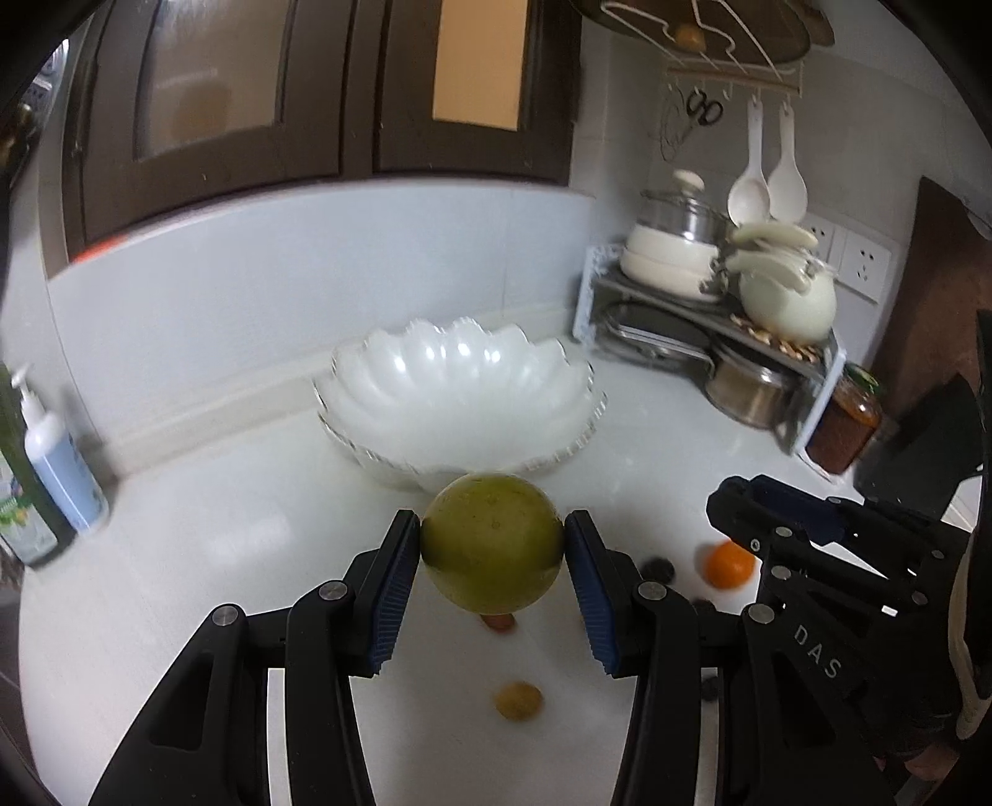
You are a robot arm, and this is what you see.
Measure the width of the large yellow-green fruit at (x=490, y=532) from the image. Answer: 4.2cm
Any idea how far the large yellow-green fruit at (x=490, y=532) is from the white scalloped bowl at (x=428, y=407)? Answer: 33.7cm
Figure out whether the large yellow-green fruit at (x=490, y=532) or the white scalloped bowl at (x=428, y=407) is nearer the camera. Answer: The large yellow-green fruit
